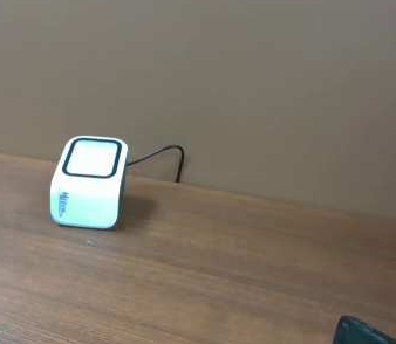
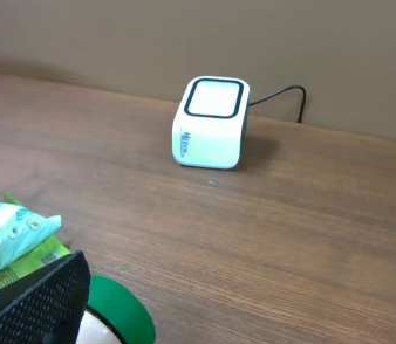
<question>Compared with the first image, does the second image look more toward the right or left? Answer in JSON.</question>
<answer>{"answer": "left"}</answer>
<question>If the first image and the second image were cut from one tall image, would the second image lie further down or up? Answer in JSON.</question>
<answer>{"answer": "down"}</answer>
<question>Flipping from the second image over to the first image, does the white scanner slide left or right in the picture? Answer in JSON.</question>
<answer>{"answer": "left"}</answer>
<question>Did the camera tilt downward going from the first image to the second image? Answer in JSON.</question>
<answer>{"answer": "yes"}</answer>
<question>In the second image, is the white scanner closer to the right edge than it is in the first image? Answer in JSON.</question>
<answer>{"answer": "yes"}</answer>
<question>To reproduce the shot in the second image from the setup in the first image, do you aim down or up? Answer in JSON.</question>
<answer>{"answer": "down"}</answer>
